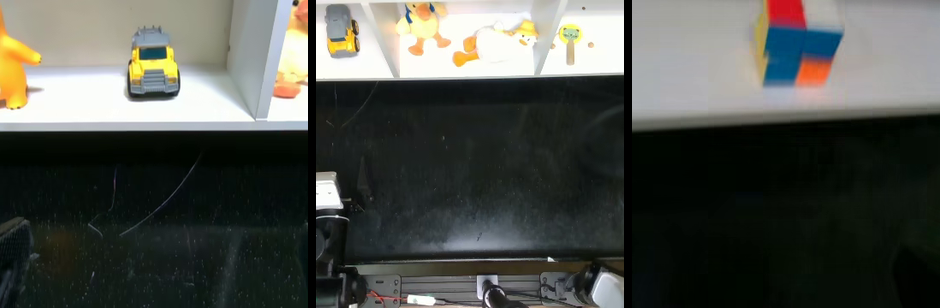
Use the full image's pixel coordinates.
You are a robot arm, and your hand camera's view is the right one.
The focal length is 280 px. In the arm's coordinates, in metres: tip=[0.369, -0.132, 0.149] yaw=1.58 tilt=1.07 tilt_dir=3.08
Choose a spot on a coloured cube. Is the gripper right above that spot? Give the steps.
Coloured cube: pixel (798, 43)
Going straight down, the gripper lands at: (737, 291)
Offset right in the image ≈ 0.025 m
Offset up in the image ≈ 0.148 m
Image right, in the arm's axes = (cos(yaw), sin(yaw)) = (cos(1.58), sin(1.58)) = (-0.009, 1.000)
Image up, in the arm's axes = (-sin(yaw), cos(yaw)) = (-1.000, -0.009)
Move = offset right × image right + offset up × image up = 0.025 × (-0.009, 1.000) + 0.148 × (-1.000, -0.009) = (-0.148, 0.024) m
Goal = tip + move = (0.369, -0.132) + (-0.148, 0.024) = (0.221, -0.108) m
Length of the move = √((-0.148)² + 0.024²) = 0.150 m
Lined up (within 0.02 m)? 0.150 ≥ 0.02, so no
